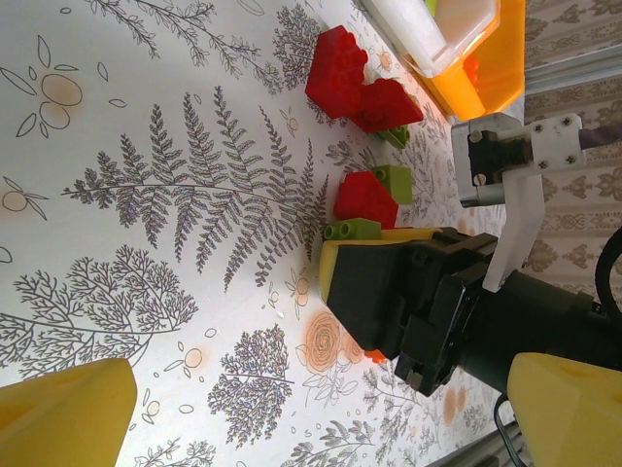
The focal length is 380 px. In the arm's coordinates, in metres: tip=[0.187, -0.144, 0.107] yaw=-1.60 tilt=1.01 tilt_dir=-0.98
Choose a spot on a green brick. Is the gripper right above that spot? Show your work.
Green brick: at (353, 229)
Where the gripper would land: (133, 329)
Offset right in the image ≈ 0.125 m
Offset up in the image ≈ 0.046 m
Image right, in the arm's axes = (cos(yaw), sin(yaw)) = (cos(-1.60), sin(-1.60)) = (-0.029, -1.000)
Image up, in the arm's axes = (-sin(yaw), cos(yaw)) = (1.000, -0.029)
Move = offset right * image right + offset up * image up = 0.125 * (-0.029, -1.000) + 0.046 * (1.000, -0.029) = (0.042, -0.126) m
Target = tip + move = (0.187, -0.144) + (0.042, -0.126) = (0.229, -0.270) m
Length of the move = sqrt(0.042^2 + (-0.126)^2) = 0.133 m
Lined up (within 0.02 m)? 0.133 >= 0.02, so no
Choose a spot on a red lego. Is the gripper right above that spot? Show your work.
Red lego: at (363, 198)
Where the gripper would land: (133, 329)
Offset right in the image ≈ 0.139 m
Offset up in the image ≈ 0.066 m
Image right, in the arm's axes = (cos(yaw), sin(yaw)) = (cos(-1.60), sin(-1.60)) = (-0.029, -1.000)
Image up, in the arm's axes = (-sin(yaw), cos(yaw)) = (1.000, -0.029)
Move = offset right * image right + offset up * image up = 0.139 * (-0.029, -1.000) + 0.066 * (1.000, -0.029) = (0.062, -0.141) m
Target = tip + move = (0.187, -0.144) + (0.062, -0.141) = (0.249, -0.285) m
Length of the move = sqrt(0.062^2 + (-0.141)^2) = 0.154 m
Lined up (within 0.02 m)? 0.154 >= 0.02, so no
